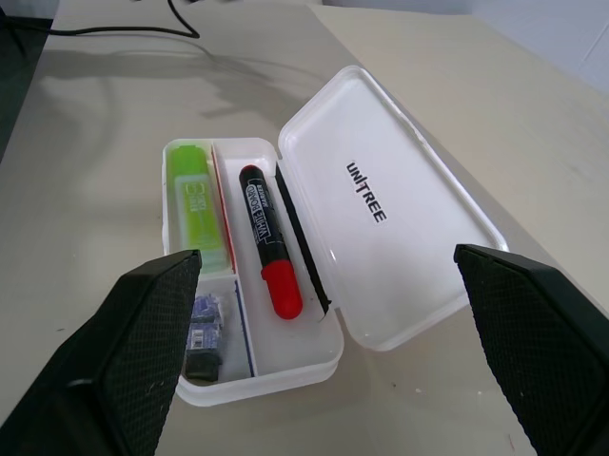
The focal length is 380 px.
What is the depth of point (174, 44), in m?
0.458
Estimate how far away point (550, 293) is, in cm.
6.7
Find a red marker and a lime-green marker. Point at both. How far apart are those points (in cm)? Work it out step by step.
Red marker: pixel (265, 242), depth ≈ 23.8 cm
Lime-green marker: pixel (196, 203), depth ≈ 24.3 cm
Offset across the image ≈ 5.2 cm
Depth offset = 24.3 − 23.8 = 0.5 cm
Straight-line distance = √(offset across the image² + depth offset²) = √(5.2² + 0.5²) = 5.2 cm
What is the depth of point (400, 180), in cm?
20.5
